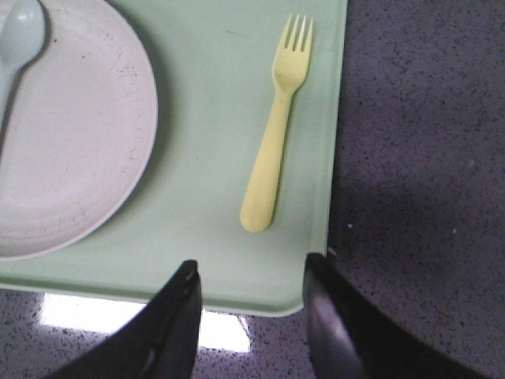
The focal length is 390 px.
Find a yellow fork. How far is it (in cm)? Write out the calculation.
Pixel: (289, 66)
Endpoints: (250, 230), (299, 27)
Size in the image = sqrt((299 - 250)^2 + (230 - 27)^2) = 209 px
Real size: about 15.7 cm
Depth = focal length * real size / size in the image = 390 * 15.7 / 209 = 29.3 cm
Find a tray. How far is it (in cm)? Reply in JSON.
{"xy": [211, 49], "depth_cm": 29.4}
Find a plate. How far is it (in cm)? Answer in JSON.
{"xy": [81, 126], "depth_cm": 28.3}
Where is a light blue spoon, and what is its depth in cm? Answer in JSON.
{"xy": [24, 31], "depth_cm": 28.5}
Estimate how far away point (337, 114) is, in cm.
27.5
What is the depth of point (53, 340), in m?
0.270
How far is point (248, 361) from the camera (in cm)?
26.6
